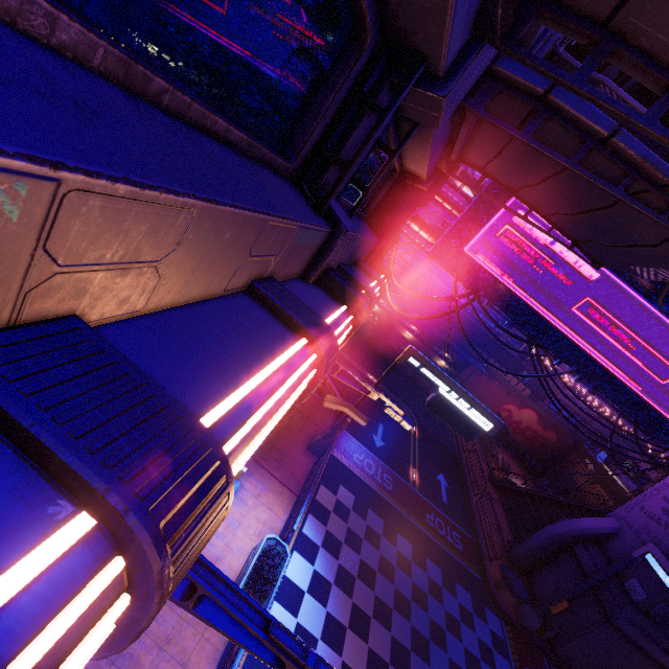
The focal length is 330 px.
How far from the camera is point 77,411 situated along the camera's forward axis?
99 cm

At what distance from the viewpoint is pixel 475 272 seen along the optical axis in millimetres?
13938

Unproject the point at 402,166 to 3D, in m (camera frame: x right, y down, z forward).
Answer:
(1.50, -3.67, 7.31)

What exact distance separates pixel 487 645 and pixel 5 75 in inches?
828

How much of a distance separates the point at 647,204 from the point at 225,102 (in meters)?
5.21

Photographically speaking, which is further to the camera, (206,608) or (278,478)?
(278,478)

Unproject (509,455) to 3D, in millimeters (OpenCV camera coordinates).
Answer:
(19367, 13355, 37000)

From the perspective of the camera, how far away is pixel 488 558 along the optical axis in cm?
1922

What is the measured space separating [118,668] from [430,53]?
11.9 meters

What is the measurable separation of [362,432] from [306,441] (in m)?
5.56

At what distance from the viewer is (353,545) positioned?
1409cm

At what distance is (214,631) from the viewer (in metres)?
8.76

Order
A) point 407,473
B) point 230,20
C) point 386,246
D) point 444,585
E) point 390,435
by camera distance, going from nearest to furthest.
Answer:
point 230,20 → point 386,246 → point 444,585 → point 407,473 → point 390,435

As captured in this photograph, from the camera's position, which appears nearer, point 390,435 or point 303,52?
point 303,52

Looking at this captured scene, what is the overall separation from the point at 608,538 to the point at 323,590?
16922 millimetres

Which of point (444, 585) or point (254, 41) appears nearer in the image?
point (254, 41)

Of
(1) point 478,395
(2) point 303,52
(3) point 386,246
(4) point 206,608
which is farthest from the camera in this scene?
(1) point 478,395

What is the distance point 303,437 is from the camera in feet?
56.1

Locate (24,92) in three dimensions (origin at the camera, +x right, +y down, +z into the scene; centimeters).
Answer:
(-83, -65, 90)

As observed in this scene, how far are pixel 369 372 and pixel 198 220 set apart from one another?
29.2 m

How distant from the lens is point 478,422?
48.1 ft

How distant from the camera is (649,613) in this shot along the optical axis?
15.3m

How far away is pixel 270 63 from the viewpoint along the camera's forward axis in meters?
2.24
